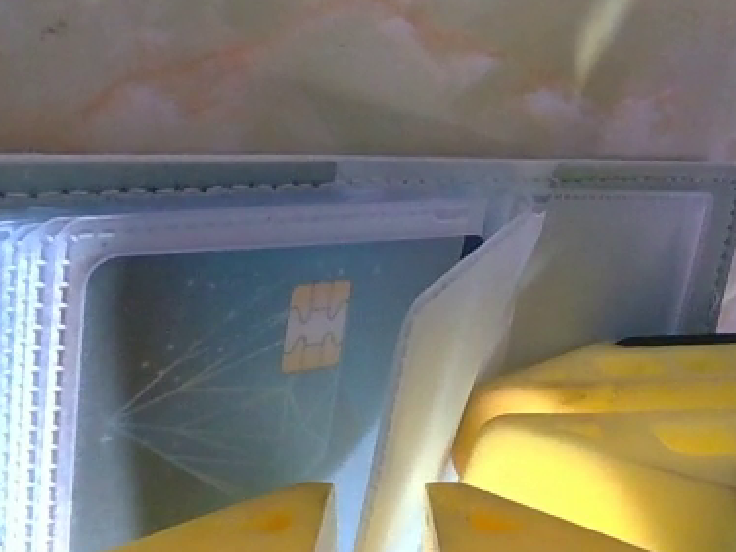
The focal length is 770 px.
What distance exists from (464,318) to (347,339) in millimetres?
17

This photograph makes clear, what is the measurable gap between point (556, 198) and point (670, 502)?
53 mm

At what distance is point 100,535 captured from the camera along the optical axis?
0.093 m

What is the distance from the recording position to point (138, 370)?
8.9cm

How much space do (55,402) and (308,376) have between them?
0.108 ft

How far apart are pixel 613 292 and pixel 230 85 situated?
8.8cm

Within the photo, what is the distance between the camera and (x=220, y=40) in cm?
8.4

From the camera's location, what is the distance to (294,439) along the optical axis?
0.107 meters

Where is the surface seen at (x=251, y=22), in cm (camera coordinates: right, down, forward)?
(-1.3, -2.9, 8.6)

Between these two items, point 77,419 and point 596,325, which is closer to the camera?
point 77,419

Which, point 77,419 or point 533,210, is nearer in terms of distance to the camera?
point 77,419

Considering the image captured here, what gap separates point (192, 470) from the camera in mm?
98

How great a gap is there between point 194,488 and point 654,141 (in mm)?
100

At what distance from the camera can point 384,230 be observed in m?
0.103

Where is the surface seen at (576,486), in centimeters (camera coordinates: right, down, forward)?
(2.6, 2.6, 9.8)

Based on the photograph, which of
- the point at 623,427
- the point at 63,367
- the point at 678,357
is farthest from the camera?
the point at 678,357

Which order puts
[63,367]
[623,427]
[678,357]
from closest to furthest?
[63,367]
[623,427]
[678,357]

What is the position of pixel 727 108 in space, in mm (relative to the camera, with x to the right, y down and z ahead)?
(72, -34, 152)

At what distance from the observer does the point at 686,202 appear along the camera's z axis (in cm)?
14.8

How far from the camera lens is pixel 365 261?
10.3cm

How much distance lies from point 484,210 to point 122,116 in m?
0.056

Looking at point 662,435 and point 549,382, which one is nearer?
point 662,435

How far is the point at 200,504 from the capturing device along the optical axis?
101mm
